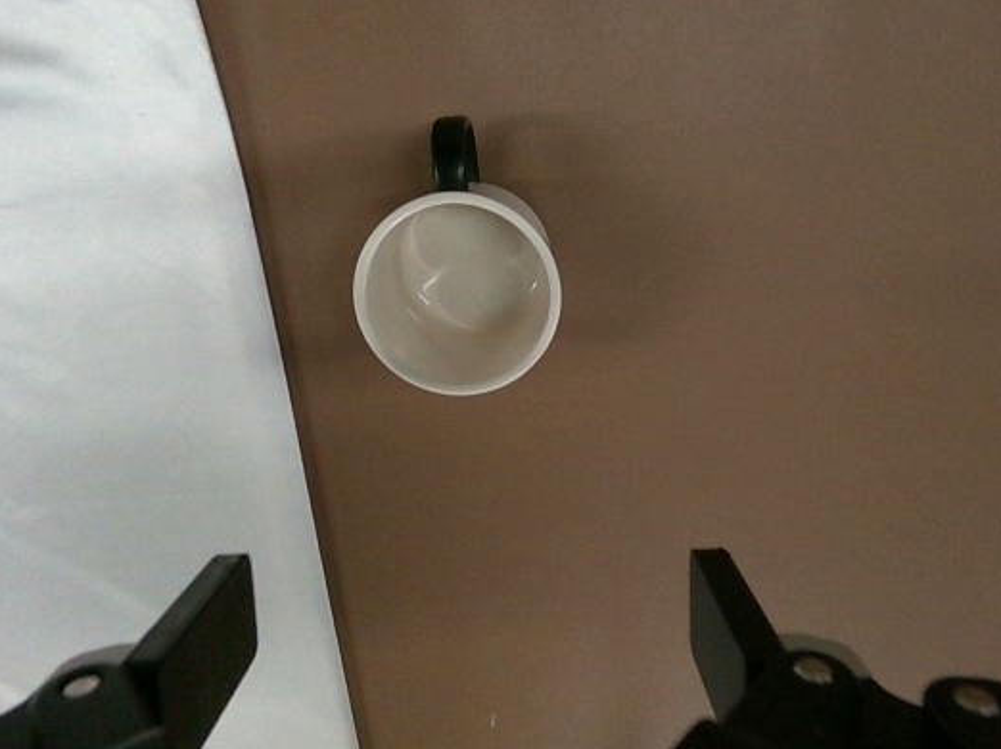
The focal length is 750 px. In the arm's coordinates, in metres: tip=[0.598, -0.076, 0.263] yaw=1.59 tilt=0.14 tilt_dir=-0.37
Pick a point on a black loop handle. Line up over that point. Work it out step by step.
Black loop handle: at (455, 163)
Going straight down, the gripper lands at: (522, 285)
Offset right in the image: about -0.027 m
Offset up in the image: about 0.073 m
Image right, in the arm's axes = (cos(yaw), sin(yaw)) = (cos(1.59), sin(1.59)) = (-0.019, 1.000)
Image up, in the arm's axes = (-sin(yaw), cos(yaw)) = (-1.000, -0.019)
Move = offset right * image right + offset up * image up = -0.027 * (-0.019, 1.000) + 0.073 * (-1.000, -0.019) = (-0.072, -0.028) m
Goal = tip + move = (0.598, -0.076) + (-0.072, -0.028) = (0.526, -0.104) m
Distance to move = sqrt((-0.072)^2 + (-0.028)^2) = 0.077 m
Lined up to begin with (within 0.02 m)? 0.077 >= 0.02, so no
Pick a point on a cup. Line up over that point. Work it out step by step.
Cup: at (455, 290)
Going straight down, the gripper lands at: (522, 285)
Offset right in the image: about -0.038 m
Offset up in the image: about -0.003 m
Image right, in the arm's axes = (cos(yaw), sin(yaw)) = (cos(1.59), sin(1.59)) = (-0.019, 1.000)
Image up, in the arm's axes = (-sin(yaw), cos(yaw)) = (-1.000, -0.019)
Move = offset right * image right + offset up * image up = -0.038 * (-0.019, 1.000) + (-0.003) * (-1.000, -0.019) = (0.004, -0.038) m
Goal = tip + move = (0.598, -0.076) + (0.004, -0.038) = (0.602, -0.114) m
Distance to move = sqrt(0.004^2 + (-0.038)^2) = 0.038 m
Lined up to begin with (within 0.02 m)? 0.038 >= 0.02, so no
